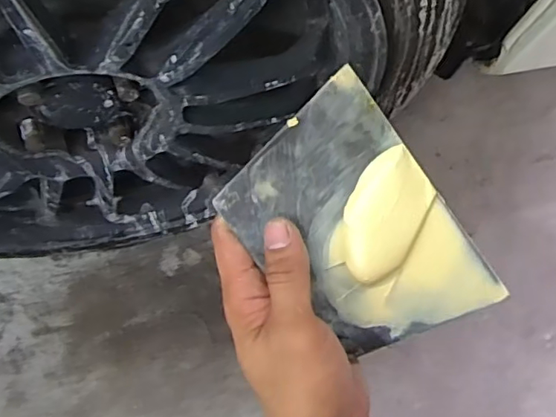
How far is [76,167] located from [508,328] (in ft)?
1.861

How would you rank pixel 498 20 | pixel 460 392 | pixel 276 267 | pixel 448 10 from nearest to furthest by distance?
pixel 276 267 → pixel 448 10 → pixel 498 20 → pixel 460 392

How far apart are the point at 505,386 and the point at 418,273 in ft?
1.613

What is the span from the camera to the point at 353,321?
12.25 inches

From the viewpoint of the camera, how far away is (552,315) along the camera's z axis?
29.39 inches

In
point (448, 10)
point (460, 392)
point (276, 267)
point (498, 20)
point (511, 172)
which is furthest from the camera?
point (511, 172)

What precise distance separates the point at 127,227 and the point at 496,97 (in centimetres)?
58.3

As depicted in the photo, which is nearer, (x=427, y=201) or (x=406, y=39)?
(x=427, y=201)

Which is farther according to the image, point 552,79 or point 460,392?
point 552,79

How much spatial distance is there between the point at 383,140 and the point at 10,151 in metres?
0.296

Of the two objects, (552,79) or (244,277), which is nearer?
(244,277)

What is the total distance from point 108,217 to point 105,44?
31.4 centimetres

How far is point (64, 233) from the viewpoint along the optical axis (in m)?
0.614

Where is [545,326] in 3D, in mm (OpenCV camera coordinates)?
(329, 146, 743)

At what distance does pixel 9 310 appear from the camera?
64.9cm

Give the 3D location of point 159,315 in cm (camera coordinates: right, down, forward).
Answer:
(-14.8, 13.2, 68.3)

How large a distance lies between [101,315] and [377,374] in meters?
0.355

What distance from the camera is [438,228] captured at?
0.300 m

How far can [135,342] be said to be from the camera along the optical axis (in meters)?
0.669

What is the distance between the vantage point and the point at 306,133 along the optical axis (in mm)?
292

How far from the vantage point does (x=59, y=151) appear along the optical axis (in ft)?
1.555

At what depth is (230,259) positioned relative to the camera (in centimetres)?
29.8

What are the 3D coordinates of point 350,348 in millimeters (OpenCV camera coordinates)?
(38, 76, 316)
